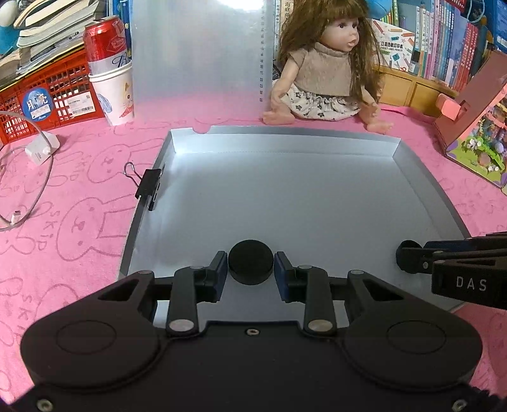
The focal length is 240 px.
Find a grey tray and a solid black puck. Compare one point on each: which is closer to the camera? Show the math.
Grey tray: pixel (285, 196), depth ≈ 22.7 cm
Solid black puck: pixel (250, 261), depth ≈ 16.6 cm
Depths: 16.6 < 22.7
Closer: solid black puck
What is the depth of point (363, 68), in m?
0.310
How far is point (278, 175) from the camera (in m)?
0.246
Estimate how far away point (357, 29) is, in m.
0.269
